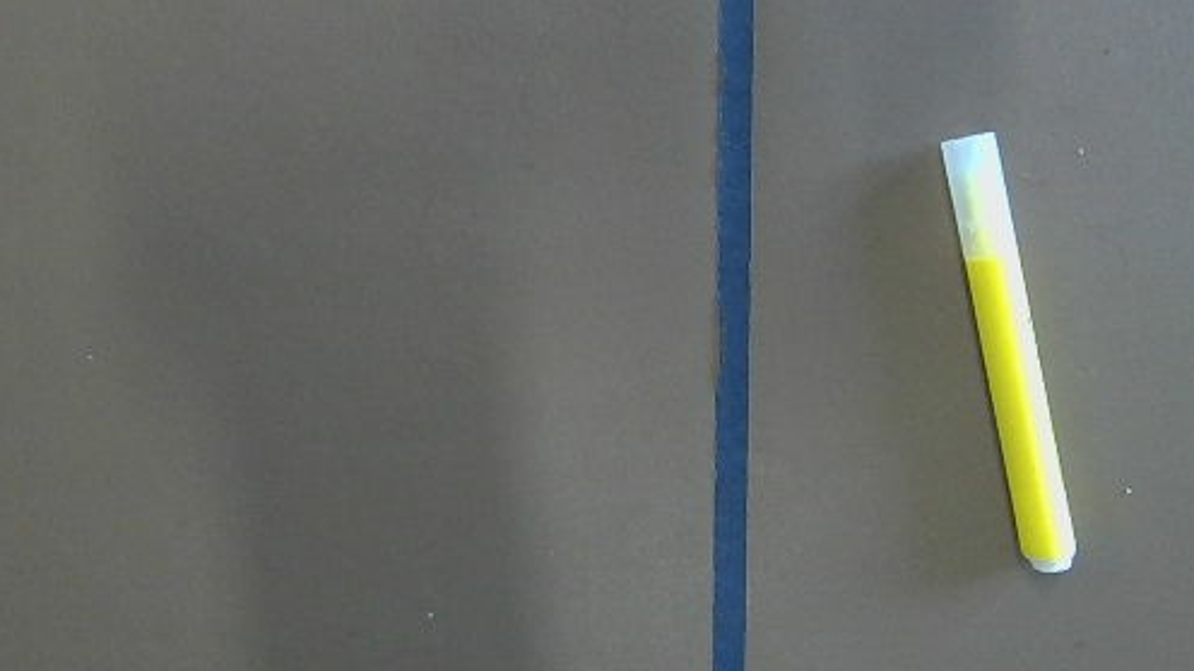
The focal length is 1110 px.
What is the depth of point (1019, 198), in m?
0.332
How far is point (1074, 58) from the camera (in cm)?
32.8
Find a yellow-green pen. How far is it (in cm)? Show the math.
Position in the image: (978, 193)
Edges: (968, 138), (1053, 570)
Apparent size = √((1053 - 968)² + (570 - 138)²) = 440 px
Real size ≈ 13.2 cm
Depth = focal length × real size / apparent size = 1110 × 13.2 / 440 = 33.3 cm
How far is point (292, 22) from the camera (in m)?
0.331
